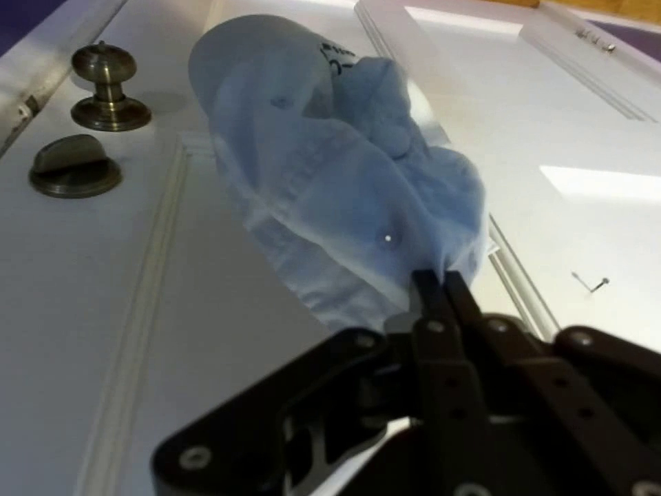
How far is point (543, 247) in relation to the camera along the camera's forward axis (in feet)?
1.41

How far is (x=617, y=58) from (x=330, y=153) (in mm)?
1062

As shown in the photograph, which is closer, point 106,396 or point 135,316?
point 106,396

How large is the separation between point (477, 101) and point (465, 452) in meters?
0.69

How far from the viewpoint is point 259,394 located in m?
0.10

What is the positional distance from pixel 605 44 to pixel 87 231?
108.8 cm

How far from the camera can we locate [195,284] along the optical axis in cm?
34.4

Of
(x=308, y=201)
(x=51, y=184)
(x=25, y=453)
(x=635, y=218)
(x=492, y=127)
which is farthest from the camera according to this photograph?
(x=492, y=127)

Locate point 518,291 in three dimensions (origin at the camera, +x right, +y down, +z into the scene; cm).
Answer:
(14.7, 3.4, 39.1)

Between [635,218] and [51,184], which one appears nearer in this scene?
[51,184]

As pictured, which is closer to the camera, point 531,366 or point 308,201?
point 531,366

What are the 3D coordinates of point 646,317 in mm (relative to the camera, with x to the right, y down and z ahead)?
(250, 55, 392)

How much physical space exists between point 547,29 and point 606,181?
752mm

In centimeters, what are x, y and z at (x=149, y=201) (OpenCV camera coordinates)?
(-14.3, -3.7, 40.4)

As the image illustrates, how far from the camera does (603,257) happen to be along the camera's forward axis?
0.45m

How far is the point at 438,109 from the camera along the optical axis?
2.128 feet

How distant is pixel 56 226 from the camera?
1.189 ft

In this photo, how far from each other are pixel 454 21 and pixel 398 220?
111.5cm

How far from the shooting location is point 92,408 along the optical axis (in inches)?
10.28

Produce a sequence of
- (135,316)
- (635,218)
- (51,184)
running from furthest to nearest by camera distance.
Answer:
(635,218), (51,184), (135,316)

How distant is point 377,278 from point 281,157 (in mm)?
52

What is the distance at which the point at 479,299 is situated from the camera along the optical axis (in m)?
0.39

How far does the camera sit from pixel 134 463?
0.798ft
